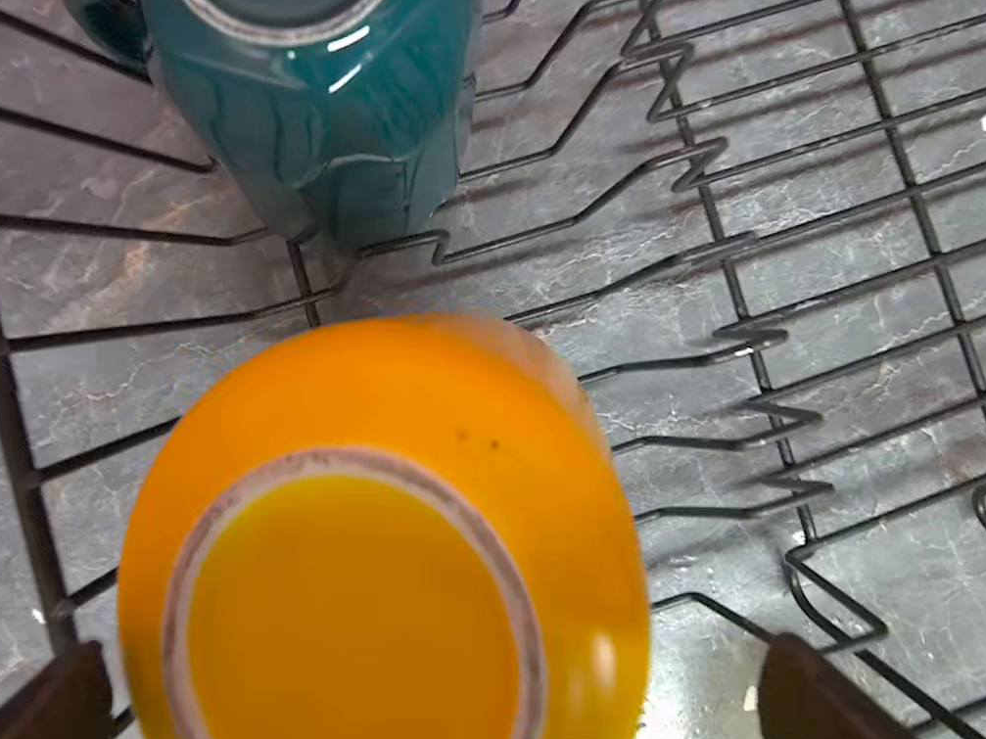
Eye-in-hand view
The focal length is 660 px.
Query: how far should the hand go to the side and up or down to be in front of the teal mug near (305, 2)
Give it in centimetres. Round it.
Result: Left: 2 cm and up: 8 cm.
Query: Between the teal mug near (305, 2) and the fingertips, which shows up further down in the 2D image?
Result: The fingertips.
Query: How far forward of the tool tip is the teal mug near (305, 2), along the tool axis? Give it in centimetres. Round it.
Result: Around 6 cm.
